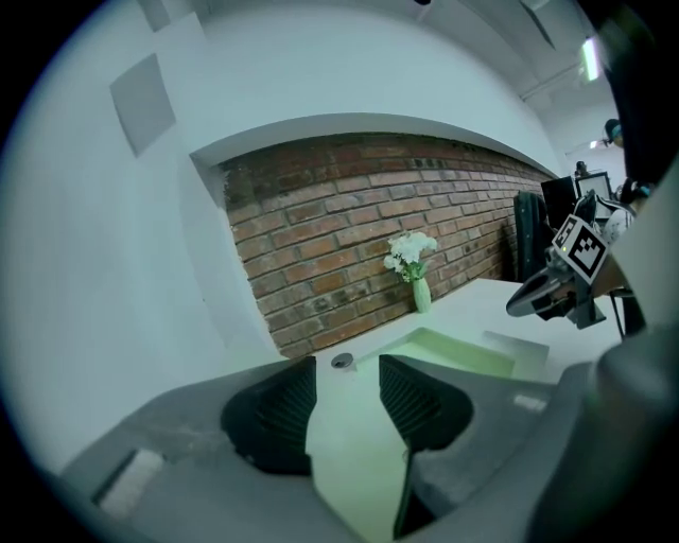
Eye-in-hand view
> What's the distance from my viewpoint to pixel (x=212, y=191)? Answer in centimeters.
36 centimeters
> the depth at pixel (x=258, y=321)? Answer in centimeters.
44 centimeters
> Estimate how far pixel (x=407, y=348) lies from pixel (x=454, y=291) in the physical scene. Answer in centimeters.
41 centimeters
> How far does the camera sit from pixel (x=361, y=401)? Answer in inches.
11 inches
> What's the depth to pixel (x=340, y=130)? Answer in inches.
16 inches
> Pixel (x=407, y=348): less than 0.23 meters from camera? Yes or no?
No
